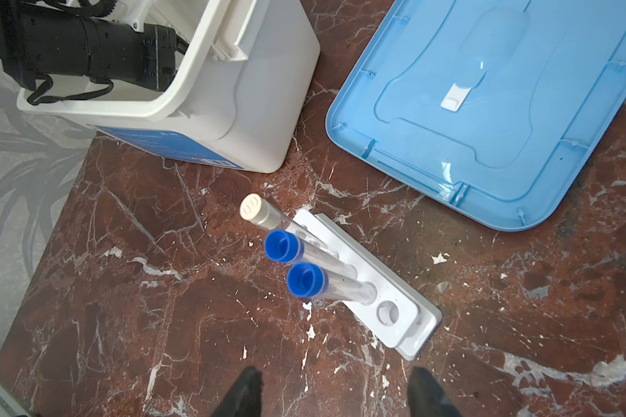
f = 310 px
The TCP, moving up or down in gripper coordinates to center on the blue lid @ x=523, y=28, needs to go 0.091 m up.
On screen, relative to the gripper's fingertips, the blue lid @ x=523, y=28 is higher.
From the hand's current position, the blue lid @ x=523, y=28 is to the right.
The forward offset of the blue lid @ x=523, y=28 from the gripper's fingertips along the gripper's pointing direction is 0.287 m.
